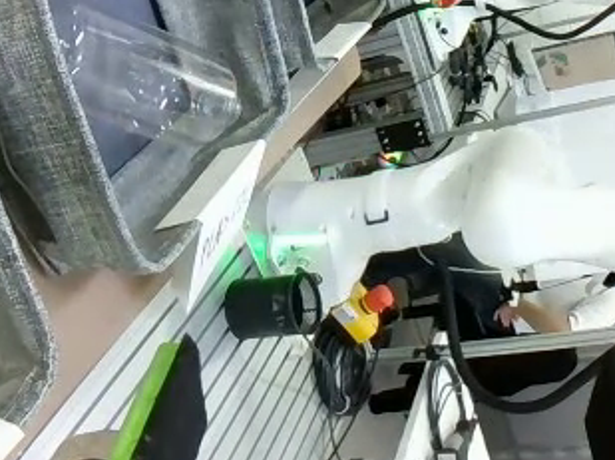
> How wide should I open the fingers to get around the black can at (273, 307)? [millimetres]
Approximately 75 millimetres.
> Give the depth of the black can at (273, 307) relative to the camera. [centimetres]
The camera is 91.0 centimetres from the black can at (273, 307).
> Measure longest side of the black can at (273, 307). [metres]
0.131 metres end to end.
